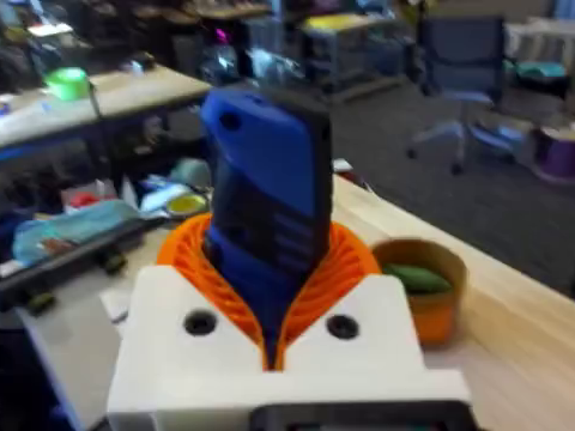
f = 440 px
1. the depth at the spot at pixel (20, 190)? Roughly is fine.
107 inches.
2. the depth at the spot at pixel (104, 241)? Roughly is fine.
15 inches.
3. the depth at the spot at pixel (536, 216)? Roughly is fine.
103 inches.
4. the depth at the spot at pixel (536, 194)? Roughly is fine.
112 inches.
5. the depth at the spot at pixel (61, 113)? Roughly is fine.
89 inches.
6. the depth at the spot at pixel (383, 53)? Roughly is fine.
209 inches.
